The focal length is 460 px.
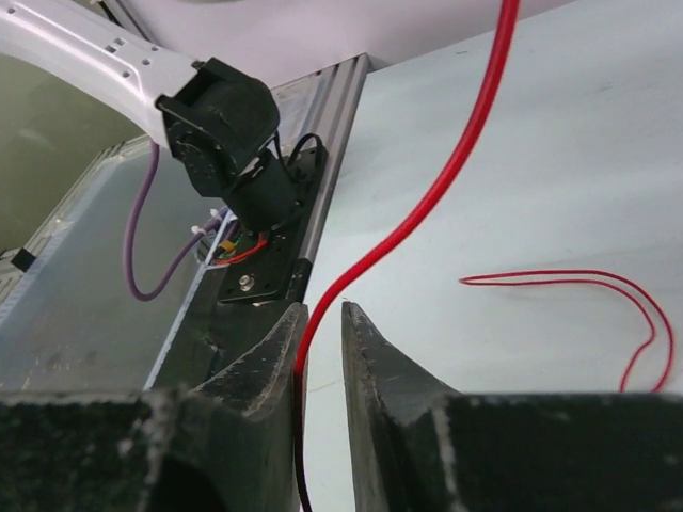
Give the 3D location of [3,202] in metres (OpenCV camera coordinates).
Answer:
(-1.045, -0.167, 1.372)

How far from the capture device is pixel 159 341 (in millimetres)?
409

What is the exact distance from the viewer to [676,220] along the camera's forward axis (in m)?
0.275

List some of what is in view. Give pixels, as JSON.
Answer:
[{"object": "red cable", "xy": [426, 204]}]

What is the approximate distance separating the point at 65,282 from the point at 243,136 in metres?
0.384

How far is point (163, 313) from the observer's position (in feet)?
1.430

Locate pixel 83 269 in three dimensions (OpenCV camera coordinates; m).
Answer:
(-0.334, 0.017, 0.581)

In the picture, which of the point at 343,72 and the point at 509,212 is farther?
the point at 343,72

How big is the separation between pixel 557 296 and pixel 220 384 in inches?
9.69

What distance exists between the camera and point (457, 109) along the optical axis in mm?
447

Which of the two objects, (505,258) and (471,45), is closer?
(505,258)

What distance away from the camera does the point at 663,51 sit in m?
0.375

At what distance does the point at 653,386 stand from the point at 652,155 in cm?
16.9

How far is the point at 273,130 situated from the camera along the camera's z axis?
376 mm

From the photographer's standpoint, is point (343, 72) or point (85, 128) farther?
point (85, 128)

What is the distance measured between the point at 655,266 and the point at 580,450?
28.1 cm

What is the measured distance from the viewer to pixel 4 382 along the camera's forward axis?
1.581 ft

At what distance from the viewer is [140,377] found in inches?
15.32
